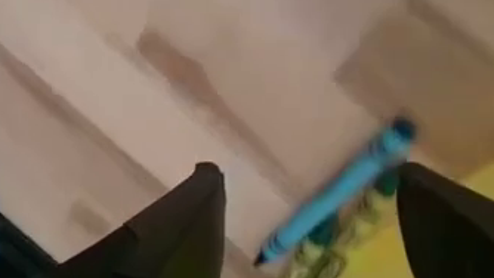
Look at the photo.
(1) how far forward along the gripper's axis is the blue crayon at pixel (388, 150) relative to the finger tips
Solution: 5.2 centimeters.
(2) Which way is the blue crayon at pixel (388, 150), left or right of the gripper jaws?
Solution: Right.
